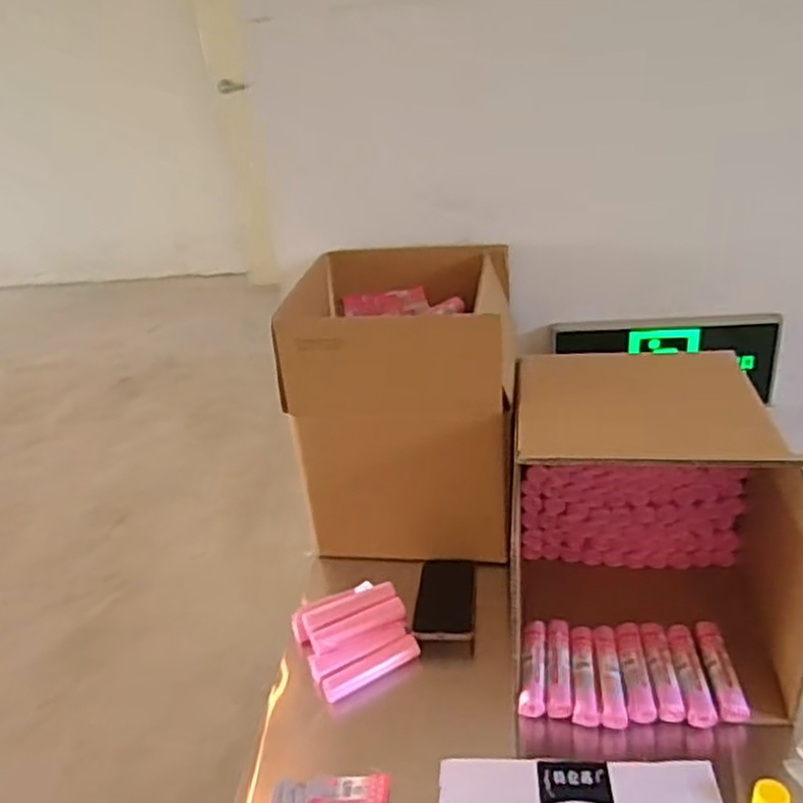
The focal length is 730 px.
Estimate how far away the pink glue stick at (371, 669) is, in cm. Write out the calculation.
Opposite edges: (323, 695), (418, 643)
Real size ≈ 13.2 cm
Size in the image = √((418 − 323)² + (695 − 643)²) = 108 px
Distance = focal length × real size / size in the image = 730 × 13.2 / 108 = 89.2 cm
